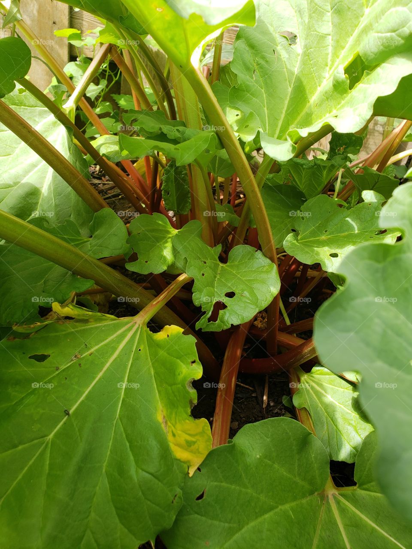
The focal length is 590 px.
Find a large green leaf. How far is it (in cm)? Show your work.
Position in the image: (206, 269)
Opposite edges: (131, 229), (268, 303)
Span in pixels = sqrt((268 - 131)^2 + (303 - 229)^2) = 156 px
Physical span ≈ 19.0 cm
Distance from the camera = focal length * physical span / span in pixels = 590 * 19.0 / 156 = 71.9 cm
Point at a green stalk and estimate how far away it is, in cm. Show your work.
Position in the image: (235, 158)
Opposite edges: (191, 66), (275, 263)
Span in pixels = sqrt((275 - 191)^2 + (263 - 66)^2) = 214 px
Physical span ≈ 25.6 cm
Distance from the camera = focal length * physical span / span in pixels = 590 * 25.6 / 214 = 70.6 cm
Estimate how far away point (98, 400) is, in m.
0.660
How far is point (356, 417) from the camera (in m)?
0.739
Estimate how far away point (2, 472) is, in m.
0.617
